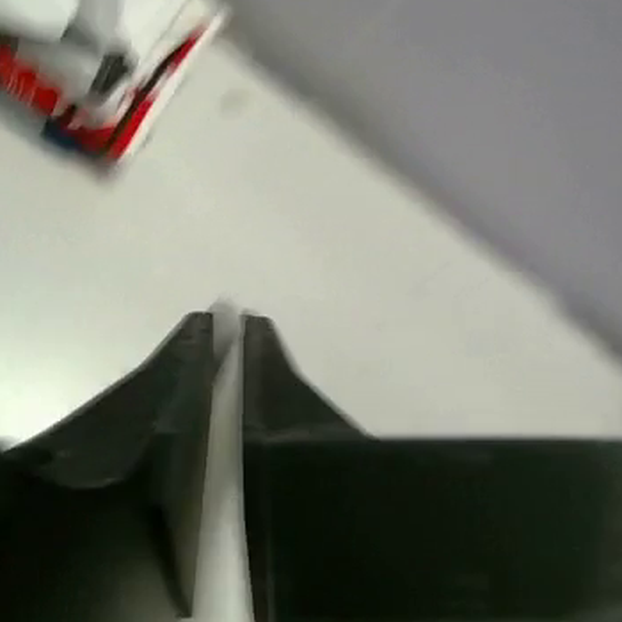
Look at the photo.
The approach-axis offset between the TCP and the folded t-shirts at x=27, y=13 is 37.4 centimeters.
The left-right offset of the folded t-shirts at x=27, y=13 with respect to the end effector is 16.3 centimeters to the left.
